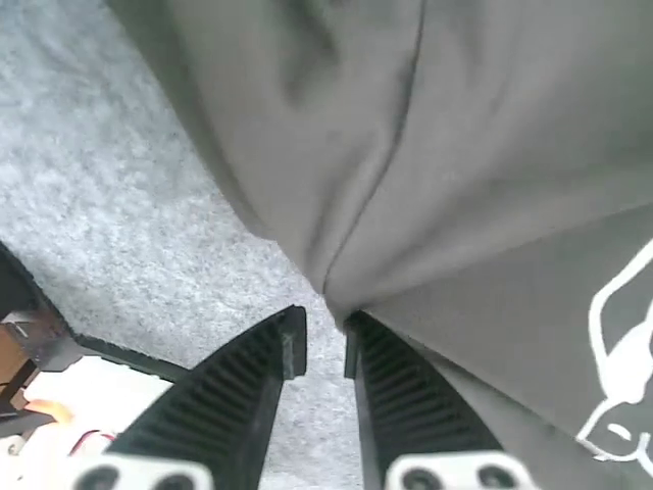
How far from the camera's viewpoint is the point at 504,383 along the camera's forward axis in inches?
7.08

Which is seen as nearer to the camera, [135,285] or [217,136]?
[217,136]

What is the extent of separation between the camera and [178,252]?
0.179 meters

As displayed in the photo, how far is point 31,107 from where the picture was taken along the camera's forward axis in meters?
0.147

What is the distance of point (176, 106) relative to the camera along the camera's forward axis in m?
0.140

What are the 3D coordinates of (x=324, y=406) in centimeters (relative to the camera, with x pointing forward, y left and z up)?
(22.6, 0.5, -7.9)

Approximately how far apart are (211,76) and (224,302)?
97 millimetres

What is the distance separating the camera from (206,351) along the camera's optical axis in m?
0.216

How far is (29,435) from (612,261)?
26.6 centimetres

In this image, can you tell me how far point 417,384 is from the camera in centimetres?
10.0

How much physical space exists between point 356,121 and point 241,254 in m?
0.073

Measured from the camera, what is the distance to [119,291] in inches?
7.81

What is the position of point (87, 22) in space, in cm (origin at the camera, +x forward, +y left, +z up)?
(12.9, 7.0, 6.2)

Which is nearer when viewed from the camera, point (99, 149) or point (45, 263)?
point (99, 149)

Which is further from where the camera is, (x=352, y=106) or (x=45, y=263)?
(x=45, y=263)

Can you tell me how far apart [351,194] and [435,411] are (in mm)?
71

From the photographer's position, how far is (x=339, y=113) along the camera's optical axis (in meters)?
0.128
